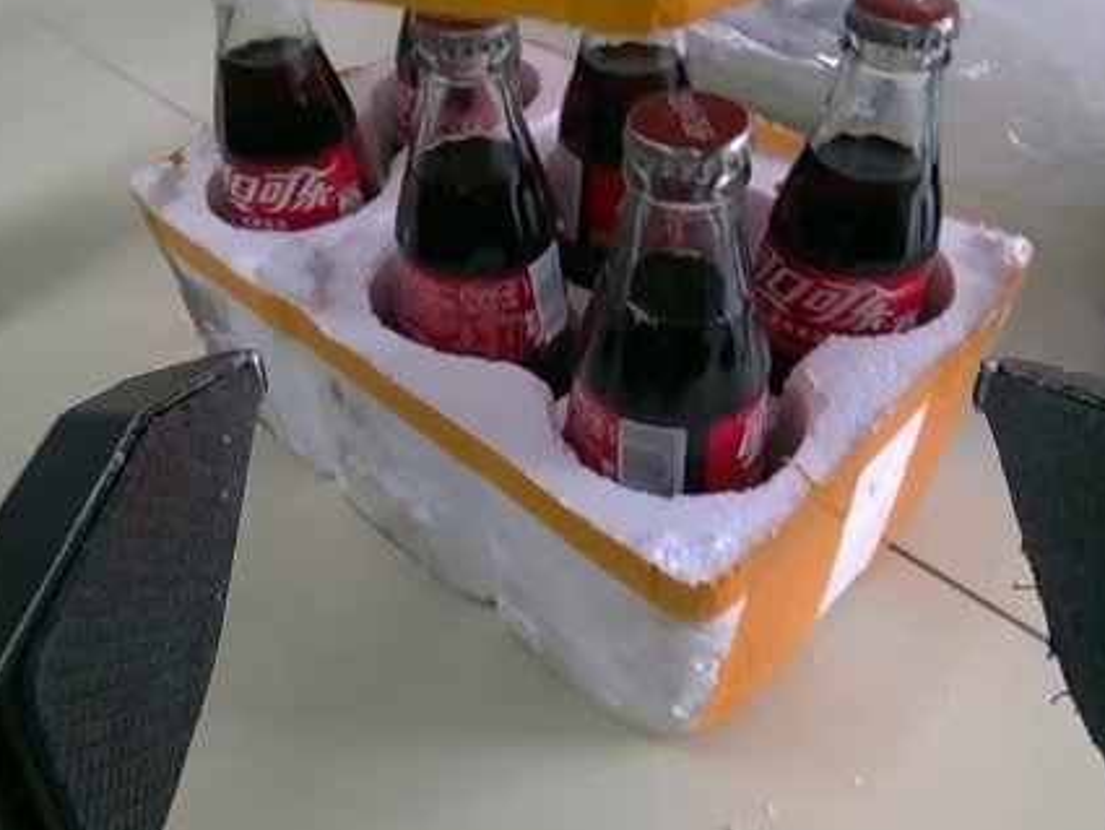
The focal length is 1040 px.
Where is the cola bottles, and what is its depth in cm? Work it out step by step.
Location: (661, 331)
Edge pixels: (656, 492), (729, 103)
Size in the image = sqrt((729 - 656)^2 + (492 - 103)^2) = 396 px
True size ≈ 9.5 cm
Depth = focal length * true size / size in the image = 1040 * 9.5 / 396 = 24.9 cm
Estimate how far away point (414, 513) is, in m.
0.324
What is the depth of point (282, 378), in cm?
34.8
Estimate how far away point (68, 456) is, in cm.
7.3
